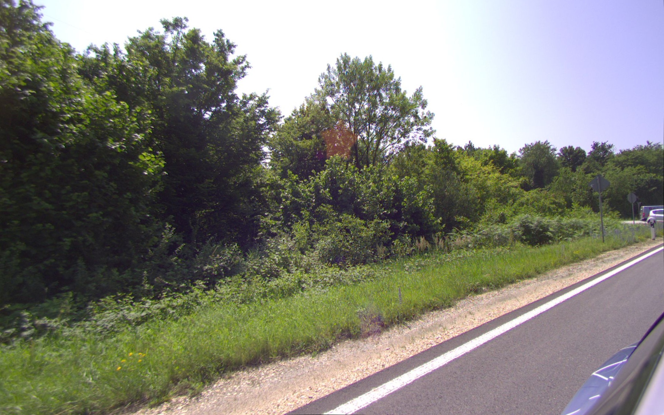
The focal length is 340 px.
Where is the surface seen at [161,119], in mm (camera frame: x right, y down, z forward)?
(-5246, -2544, 10841)

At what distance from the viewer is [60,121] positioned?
6752 millimetres

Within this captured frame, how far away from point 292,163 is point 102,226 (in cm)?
1187

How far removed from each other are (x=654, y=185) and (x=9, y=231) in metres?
77.6

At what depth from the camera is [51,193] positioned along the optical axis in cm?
644

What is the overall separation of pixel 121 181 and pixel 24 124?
192 centimetres

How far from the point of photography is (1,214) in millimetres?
5832

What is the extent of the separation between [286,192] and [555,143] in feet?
255

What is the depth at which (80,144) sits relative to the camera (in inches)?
259

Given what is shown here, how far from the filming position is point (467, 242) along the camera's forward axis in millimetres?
13684

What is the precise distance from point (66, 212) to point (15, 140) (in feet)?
6.26

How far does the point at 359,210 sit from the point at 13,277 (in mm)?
9893

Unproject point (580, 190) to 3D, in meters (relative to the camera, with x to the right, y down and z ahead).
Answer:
(40.99, -2.04, 55.74)

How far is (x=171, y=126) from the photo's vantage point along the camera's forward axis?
435 inches

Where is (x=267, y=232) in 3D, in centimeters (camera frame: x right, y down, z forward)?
(-208, 97, 1183)

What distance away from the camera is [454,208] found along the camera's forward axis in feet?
58.8

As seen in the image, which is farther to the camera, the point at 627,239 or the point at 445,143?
the point at 445,143

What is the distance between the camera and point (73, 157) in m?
7.16

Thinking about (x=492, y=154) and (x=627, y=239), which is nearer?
(x=627, y=239)

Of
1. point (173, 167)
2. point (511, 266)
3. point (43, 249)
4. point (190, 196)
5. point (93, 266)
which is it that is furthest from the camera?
point (173, 167)

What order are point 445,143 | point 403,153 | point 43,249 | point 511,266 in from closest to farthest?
point 43,249 < point 511,266 < point 445,143 < point 403,153

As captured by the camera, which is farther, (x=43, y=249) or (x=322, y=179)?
(x=322, y=179)

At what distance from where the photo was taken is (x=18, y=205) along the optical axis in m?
5.89
